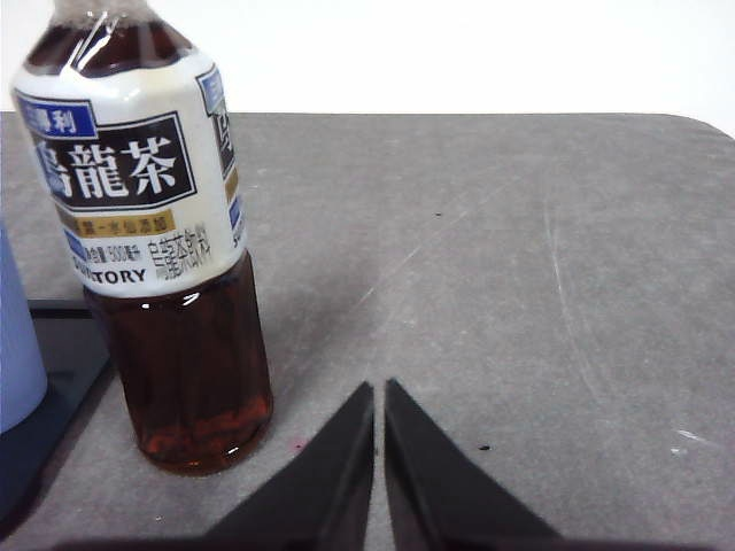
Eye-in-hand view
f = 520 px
> The spot at x=245, y=207 vs the spot at x=184, y=472, which is nearer the lens?
The spot at x=184, y=472
> what depth is the spot at x=520, y=67 at
64.9 centimetres
> Checking: how far is the spot at x=97, y=317 from the spot at x=647, y=288?
33.5 centimetres
> Depth to the spot at x=440, y=302, please.
34.3 centimetres
> ok so the spot at x=97, y=317 and the spot at x=647, y=288, which one is further away from the camera in this shot
The spot at x=647, y=288
> Report the depth value at the spot at x=272, y=254.
38.8 centimetres
